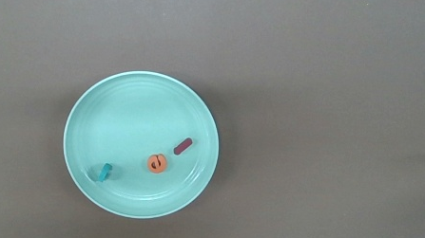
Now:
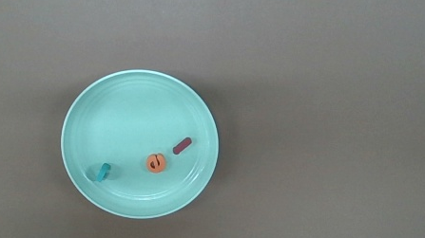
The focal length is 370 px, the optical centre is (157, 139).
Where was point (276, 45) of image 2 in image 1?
[275, 47]
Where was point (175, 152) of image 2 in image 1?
[176, 152]
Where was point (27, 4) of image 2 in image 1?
[30, 6]
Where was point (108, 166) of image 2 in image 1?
[110, 166]
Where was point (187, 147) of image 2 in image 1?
[188, 148]
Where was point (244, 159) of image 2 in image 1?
[244, 160]
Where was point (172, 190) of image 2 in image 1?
[173, 190]
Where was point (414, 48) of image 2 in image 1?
[411, 50]
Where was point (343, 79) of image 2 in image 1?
[342, 80]
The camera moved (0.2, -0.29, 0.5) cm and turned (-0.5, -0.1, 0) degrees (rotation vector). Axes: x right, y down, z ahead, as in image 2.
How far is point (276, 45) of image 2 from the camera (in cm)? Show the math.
Same point in image 1: (275, 47)
Lens distortion: small
Corrected for the turn = (275, 47) rotated by (0.5, 0.1, 0) degrees = (276, 44)
Shift in y = 44 − 45 = -1 px, too small to triangulate
Estimated depth ≈ 45.1 cm
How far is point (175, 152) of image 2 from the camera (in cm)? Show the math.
Same point in image 1: (176, 152)
Lens distortion: small
Corrected for the turn = (176, 152) rotated by (0.5, 0.1, 0) degrees = (177, 149)
Shift in y = 149 − 152 = -3 px, too small to triangulate
Estimated depth ≈ 48.1 cm
